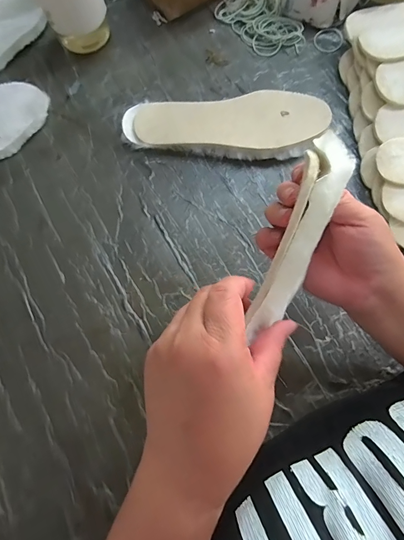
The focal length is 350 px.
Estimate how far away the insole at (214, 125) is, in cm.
46.1
